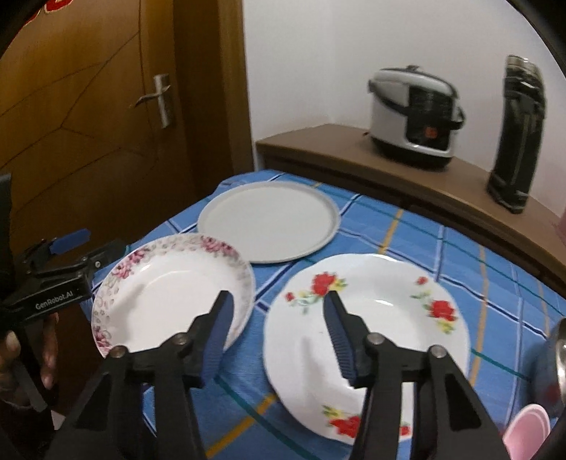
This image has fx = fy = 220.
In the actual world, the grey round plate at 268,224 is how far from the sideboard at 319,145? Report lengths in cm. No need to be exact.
28 cm
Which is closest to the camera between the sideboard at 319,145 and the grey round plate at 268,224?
the grey round plate
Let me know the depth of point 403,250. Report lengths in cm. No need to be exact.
25 cm
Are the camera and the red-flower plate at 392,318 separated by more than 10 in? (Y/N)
N
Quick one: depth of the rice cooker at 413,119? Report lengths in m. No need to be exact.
0.32 m
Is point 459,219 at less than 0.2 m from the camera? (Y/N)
N
